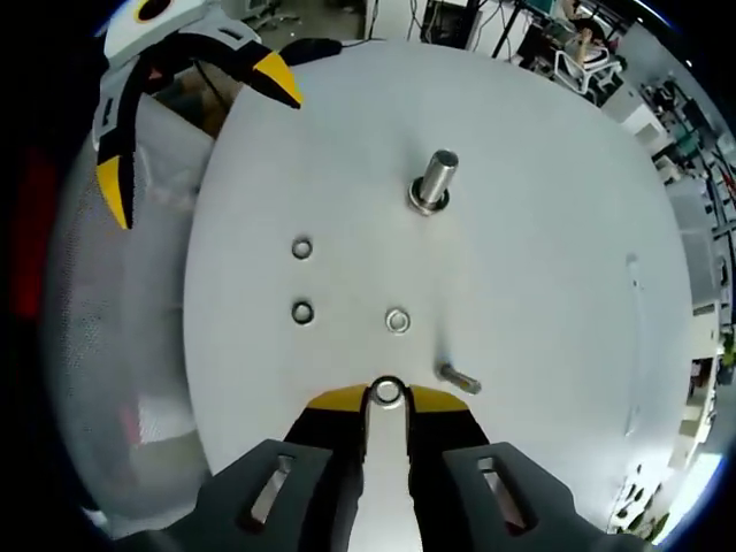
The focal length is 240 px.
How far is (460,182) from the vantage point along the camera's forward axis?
217 mm

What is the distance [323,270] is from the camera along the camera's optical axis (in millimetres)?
192

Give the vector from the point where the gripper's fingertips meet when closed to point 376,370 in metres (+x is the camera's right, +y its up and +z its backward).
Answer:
(-0.005, -0.008, -0.054)

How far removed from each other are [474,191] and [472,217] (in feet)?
0.102

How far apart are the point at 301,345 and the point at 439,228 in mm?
151

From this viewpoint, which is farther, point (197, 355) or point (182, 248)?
point (182, 248)

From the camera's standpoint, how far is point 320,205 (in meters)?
0.203

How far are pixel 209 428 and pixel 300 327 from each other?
14.5 cm

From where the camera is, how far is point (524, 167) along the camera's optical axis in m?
0.230

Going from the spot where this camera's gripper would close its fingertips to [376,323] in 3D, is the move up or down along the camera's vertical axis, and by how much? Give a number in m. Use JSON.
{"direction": "up", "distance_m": 0.029}

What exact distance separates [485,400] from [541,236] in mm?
172

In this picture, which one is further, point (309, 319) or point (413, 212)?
point (413, 212)

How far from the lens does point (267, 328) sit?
0.181m

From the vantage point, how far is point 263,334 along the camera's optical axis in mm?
180

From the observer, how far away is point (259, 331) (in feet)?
0.590

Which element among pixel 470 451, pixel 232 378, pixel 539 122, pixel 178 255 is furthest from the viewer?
pixel 539 122

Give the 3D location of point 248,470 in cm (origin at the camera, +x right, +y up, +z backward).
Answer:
(-3.5, -5.2, -4.4)

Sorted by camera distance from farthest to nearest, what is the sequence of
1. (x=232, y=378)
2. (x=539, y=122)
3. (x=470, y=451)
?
1. (x=539, y=122)
2. (x=232, y=378)
3. (x=470, y=451)

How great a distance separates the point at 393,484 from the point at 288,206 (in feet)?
0.876

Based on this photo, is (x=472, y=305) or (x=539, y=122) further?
(x=539, y=122)

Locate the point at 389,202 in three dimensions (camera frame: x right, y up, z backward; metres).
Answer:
(0.010, 0.068, -0.207)

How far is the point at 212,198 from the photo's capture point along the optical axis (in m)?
0.201

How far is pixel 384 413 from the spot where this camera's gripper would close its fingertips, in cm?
6.4

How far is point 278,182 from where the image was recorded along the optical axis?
8.12 inches

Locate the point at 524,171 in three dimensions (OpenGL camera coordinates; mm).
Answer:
(172, 128, -228)

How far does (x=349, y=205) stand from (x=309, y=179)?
0.048 m

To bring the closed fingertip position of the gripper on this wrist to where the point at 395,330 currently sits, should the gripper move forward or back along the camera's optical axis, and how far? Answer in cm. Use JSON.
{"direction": "forward", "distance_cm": 6.1}
